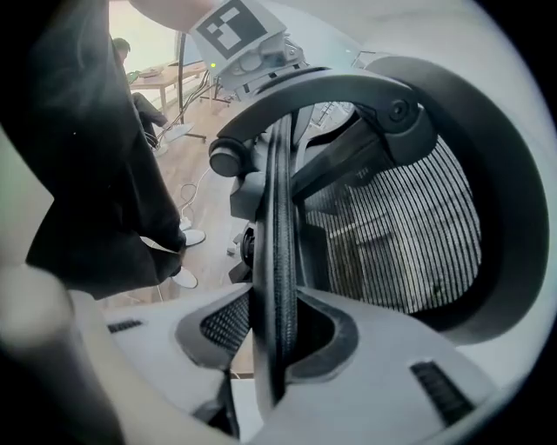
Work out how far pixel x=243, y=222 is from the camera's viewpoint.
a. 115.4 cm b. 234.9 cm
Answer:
a. 115.4 cm
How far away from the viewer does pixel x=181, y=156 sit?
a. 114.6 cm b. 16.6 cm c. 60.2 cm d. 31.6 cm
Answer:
a. 114.6 cm
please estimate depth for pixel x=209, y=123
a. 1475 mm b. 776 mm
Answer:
a. 1475 mm
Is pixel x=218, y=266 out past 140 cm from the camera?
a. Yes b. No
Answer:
b. No
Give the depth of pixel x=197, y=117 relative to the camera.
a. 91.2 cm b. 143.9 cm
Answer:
b. 143.9 cm
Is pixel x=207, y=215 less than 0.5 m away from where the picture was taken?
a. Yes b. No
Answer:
b. No
